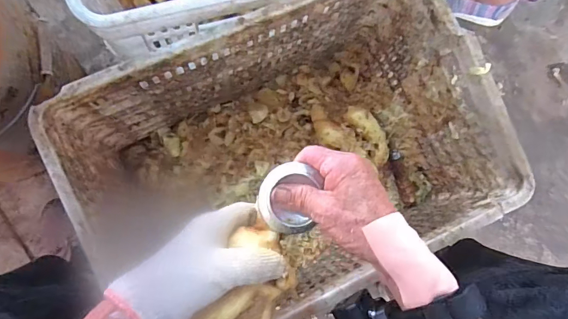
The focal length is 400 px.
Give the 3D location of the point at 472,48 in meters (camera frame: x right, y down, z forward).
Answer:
(0.239, -0.139, 0.508)

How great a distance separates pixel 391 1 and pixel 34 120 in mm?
499

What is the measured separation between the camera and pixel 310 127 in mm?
694

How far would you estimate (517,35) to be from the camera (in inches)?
32.98

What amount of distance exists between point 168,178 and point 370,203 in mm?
477

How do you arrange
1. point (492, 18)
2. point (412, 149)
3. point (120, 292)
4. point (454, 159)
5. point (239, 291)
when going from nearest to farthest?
point (120, 292) < point (239, 291) < point (454, 159) < point (412, 149) < point (492, 18)

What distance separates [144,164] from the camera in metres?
0.704

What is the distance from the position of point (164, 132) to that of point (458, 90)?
47.7cm

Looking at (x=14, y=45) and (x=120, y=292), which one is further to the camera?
(x=14, y=45)

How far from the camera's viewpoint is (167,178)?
0.701m

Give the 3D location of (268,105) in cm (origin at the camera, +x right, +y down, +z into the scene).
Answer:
(-2.7, -9.5, 72.1)

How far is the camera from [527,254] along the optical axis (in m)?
0.767

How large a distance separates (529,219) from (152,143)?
0.736 m

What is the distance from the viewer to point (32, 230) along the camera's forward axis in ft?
2.259

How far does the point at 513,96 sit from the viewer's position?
0.823 meters

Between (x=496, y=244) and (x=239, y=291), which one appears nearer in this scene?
(x=239, y=291)

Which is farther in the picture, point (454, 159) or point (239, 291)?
point (454, 159)

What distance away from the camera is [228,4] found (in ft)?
1.600

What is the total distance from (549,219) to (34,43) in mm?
937

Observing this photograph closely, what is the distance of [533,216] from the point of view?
78.3cm

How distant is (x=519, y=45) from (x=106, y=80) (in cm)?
79.2

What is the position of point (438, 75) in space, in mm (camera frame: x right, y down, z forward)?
(225, -122, 584)

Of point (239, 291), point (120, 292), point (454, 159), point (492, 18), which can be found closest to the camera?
point (120, 292)
